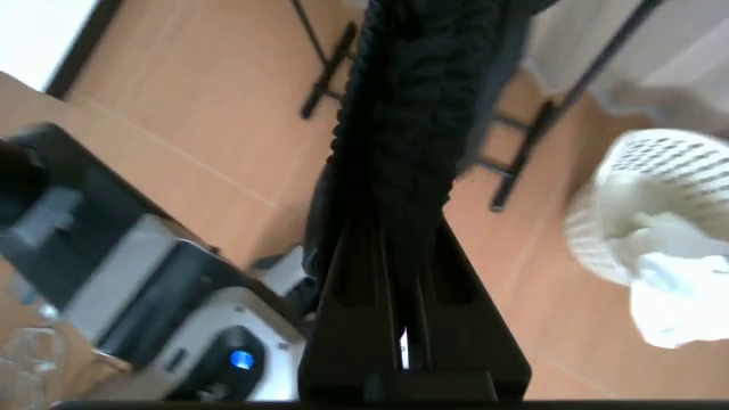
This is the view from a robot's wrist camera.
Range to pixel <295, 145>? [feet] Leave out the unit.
5
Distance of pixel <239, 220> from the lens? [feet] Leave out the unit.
4
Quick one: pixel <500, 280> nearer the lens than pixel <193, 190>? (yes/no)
yes
